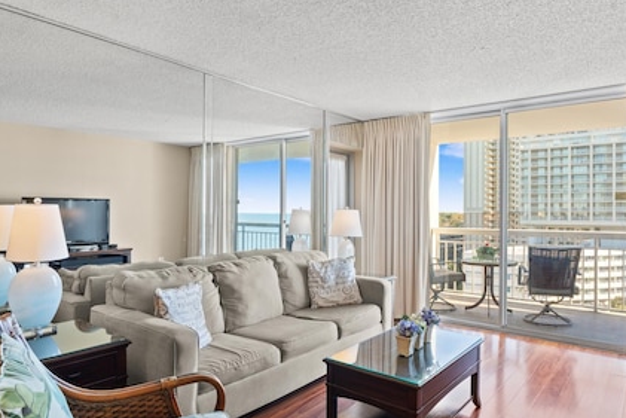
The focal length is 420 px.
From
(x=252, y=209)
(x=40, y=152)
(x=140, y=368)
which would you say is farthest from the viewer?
(x=252, y=209)

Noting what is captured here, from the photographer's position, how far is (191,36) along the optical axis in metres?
2.93

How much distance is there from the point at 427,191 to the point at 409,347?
266cm

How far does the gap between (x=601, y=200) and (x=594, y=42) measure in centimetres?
247

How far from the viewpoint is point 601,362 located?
3.23 meters

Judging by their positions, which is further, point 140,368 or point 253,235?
point 253,235

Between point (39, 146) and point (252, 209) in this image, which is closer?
point (39, 146)

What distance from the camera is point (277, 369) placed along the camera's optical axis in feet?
8.88

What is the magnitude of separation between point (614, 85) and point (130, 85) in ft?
13.3

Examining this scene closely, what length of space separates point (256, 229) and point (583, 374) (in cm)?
310

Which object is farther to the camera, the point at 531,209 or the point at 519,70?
the point at 531,209

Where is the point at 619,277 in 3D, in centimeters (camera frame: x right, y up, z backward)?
(358, -80, -445)

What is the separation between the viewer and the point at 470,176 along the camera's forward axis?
16.7 ft

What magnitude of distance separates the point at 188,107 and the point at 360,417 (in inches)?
106

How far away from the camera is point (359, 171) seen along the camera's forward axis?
17.5 ft

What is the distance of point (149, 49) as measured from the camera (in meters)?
3.23

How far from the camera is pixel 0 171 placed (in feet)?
8.98

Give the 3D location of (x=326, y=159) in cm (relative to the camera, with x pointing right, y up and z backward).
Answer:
(18, 58, -496)

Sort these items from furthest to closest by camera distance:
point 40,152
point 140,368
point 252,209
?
point 252,209
point 40,152
point 140,368

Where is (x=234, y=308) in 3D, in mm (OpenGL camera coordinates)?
(-539, -710, -3073)

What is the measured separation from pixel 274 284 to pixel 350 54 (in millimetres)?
1878

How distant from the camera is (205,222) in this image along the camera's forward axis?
3.74m

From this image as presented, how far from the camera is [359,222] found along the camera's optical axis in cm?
462
